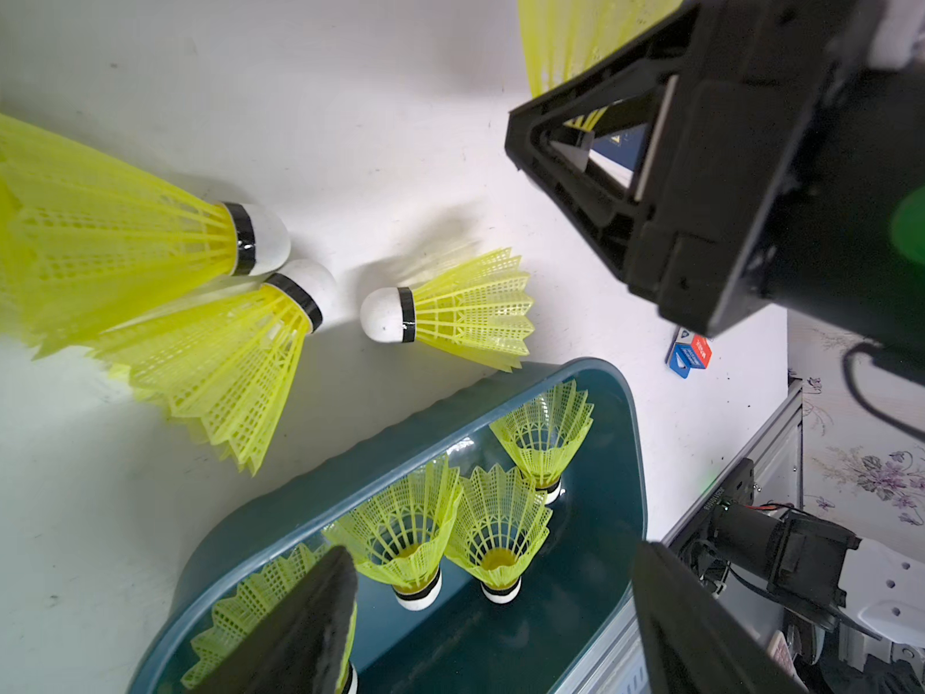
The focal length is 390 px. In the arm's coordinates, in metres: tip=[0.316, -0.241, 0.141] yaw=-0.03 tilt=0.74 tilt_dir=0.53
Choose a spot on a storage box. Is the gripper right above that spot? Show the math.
Storage box: at (626, 469)
Spot straight below the gripper: (397, 471)
Offset right in the image ≈ 0.160 m
Offset up in the image ≈ -0.044 m
Image right, in the arm's axes = (cos(yaw), sin(yaw)) = (cos(-0.03), sin(-0.03)) = (1.000, -0.030)
Image up, in the arm's axes = (-sin(yaw), cos(yaw)) = (0.030, 1.000)
Move = offset right × image right + offset up × image up = 0.160 × (1.000, -0.030) + (-0.044) × (0.030, 1.000) = (0.159, -0.049) m
Goal = tip + move = (0.316, -0.241) + (0.159, -0.049) = (0.475, -0.290) m
Distance to move = √(0.159² + (-0.049)²) = 0.166 m
Lined up (within 0.02 m)? 0.166 ≥ 0.02, so no
